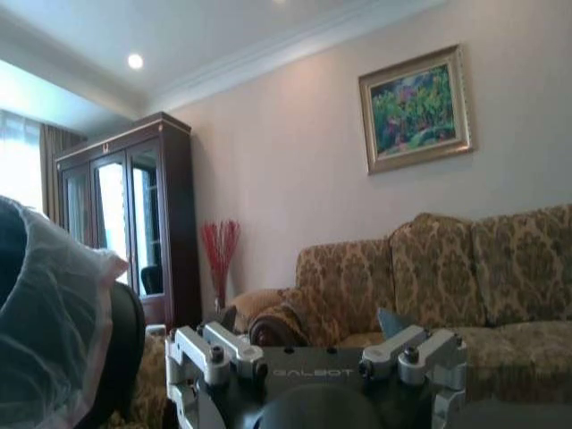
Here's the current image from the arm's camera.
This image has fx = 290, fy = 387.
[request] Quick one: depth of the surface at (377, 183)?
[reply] 2.389 meters
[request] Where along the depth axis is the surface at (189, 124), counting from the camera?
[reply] 3.097 meters
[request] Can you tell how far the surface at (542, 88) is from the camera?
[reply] 2.010 meters
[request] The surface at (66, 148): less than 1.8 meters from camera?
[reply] No
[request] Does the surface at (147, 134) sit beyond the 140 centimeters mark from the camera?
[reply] Yes
